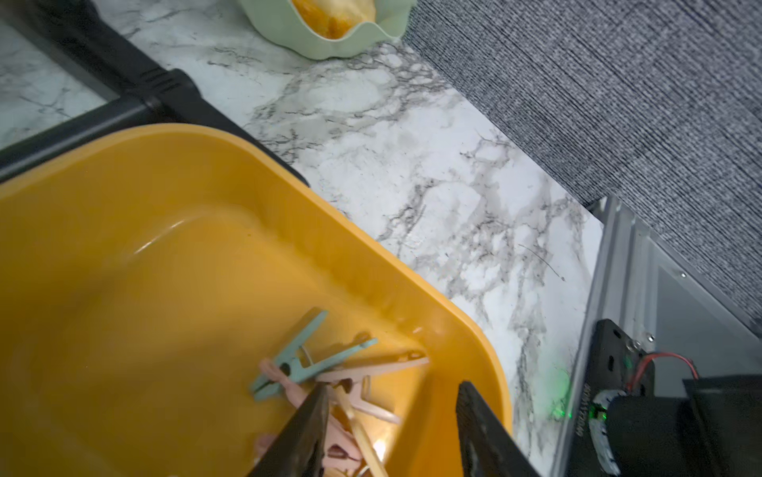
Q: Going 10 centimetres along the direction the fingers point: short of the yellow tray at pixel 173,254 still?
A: no
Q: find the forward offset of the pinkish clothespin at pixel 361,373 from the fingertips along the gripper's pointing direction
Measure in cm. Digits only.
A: 5.2
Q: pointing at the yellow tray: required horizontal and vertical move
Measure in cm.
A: 13.1 to the left, then 1.0 up
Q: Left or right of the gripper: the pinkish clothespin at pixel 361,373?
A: left
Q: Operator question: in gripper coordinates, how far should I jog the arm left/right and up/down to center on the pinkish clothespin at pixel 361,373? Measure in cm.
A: 1.8 to the left, then 5.6 down
